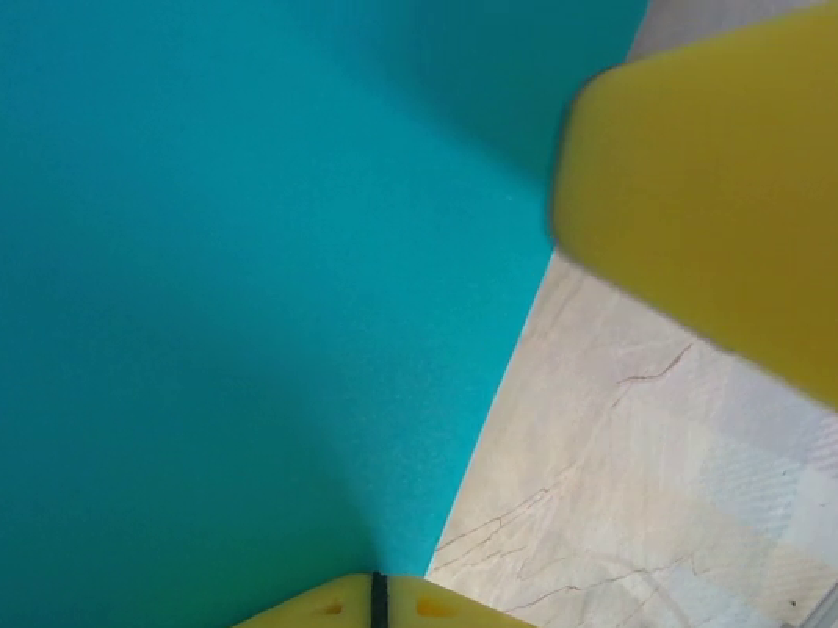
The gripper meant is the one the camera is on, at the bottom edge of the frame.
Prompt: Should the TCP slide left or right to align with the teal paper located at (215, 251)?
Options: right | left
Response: left

